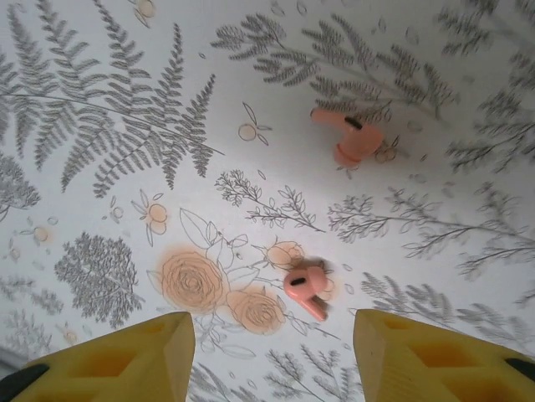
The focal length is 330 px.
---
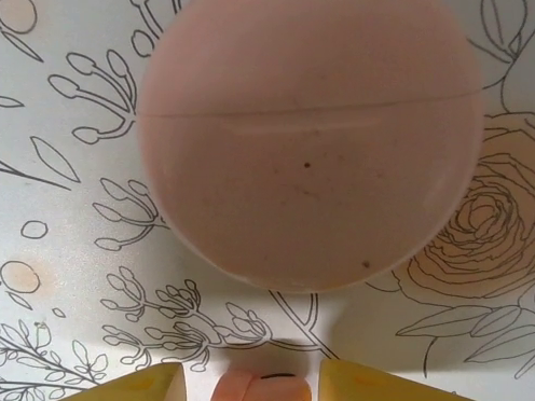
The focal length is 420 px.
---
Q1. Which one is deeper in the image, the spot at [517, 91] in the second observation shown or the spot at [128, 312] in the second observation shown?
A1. the spot at [128, 312] in the second observation shown

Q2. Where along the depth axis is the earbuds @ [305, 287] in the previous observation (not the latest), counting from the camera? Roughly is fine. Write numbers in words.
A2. sixteen centimetres

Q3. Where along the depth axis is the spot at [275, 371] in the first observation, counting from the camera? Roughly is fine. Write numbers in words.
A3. nineteen centimetres

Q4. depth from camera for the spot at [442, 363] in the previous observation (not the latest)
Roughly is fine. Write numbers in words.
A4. seven centimetres

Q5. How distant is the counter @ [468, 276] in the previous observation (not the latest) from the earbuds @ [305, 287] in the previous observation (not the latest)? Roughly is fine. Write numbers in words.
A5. eight centimetres

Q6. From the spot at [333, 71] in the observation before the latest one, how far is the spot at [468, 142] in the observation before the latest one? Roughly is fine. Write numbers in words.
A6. seven centimetres

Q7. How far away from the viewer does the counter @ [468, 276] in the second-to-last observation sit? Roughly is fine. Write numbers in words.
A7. sixteen centimetres

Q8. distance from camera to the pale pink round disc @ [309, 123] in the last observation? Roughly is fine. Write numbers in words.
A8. five centimetres

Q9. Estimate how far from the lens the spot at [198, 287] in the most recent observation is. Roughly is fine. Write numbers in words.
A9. nine centimetres

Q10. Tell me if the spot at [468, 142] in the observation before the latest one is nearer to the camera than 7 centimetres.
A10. no

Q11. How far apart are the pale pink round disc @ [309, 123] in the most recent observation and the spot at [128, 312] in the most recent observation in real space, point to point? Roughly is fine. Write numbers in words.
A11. six centimetres

